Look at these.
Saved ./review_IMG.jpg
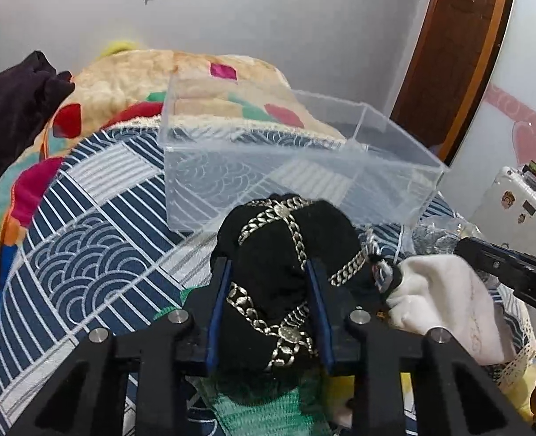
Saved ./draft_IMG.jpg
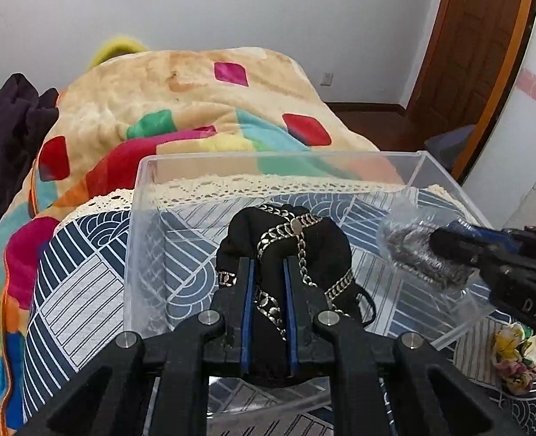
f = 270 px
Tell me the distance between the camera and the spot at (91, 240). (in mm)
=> 194 mm
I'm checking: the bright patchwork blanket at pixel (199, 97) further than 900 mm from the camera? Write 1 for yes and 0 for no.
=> 0
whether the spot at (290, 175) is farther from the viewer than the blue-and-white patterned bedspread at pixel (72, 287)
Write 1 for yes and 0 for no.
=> 1
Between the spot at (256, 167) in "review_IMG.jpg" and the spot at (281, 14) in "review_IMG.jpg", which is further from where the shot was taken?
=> the spot at (281, 14) in "review_IMG.jpg"
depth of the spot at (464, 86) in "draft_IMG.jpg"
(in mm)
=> 1348 mm
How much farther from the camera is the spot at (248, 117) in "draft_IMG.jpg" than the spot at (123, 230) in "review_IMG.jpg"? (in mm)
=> 254 mm
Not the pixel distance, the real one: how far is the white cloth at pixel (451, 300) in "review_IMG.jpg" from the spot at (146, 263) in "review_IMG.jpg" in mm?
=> 186 mm
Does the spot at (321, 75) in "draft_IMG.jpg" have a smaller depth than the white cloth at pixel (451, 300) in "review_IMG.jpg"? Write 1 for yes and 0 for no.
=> 0
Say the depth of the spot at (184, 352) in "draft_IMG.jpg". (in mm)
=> 64 mm
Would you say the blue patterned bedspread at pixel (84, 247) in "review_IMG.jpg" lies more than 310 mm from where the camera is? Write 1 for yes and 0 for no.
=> 0
